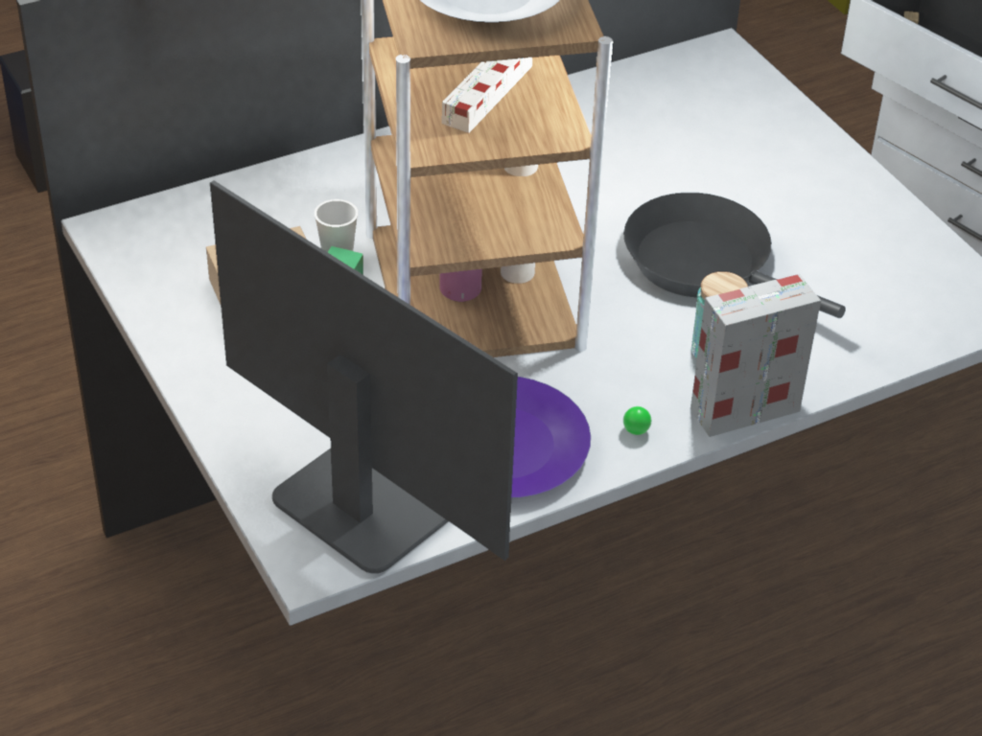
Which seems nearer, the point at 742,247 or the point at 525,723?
the point at 742,247

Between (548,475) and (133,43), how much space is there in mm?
961

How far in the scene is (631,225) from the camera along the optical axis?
316.8 cm

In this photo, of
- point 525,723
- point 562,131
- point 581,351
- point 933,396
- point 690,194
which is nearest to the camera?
point 562,131

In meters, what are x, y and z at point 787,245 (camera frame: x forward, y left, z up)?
(3.198, -0.489, 0.202)

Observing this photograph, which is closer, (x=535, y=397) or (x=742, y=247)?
(x=535, y=397)

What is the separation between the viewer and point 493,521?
2.517 m

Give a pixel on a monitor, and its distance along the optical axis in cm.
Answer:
(366,394), 255.7 cm

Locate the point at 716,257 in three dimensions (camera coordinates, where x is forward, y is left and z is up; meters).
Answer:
(3.165, -0.369, 0.181)

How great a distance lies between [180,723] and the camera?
3.413m

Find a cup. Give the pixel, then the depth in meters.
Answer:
(337, 224), 3.134 meters

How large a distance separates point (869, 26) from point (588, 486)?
1.473 metres

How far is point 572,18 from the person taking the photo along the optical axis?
2.654 m

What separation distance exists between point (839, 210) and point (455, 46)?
0.941 m

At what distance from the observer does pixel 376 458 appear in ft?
8.668

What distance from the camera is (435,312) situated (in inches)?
119.14

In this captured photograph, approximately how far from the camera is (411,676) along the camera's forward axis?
350.2cm

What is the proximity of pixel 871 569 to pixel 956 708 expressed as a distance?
34.3cm

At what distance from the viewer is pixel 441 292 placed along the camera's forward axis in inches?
120.13
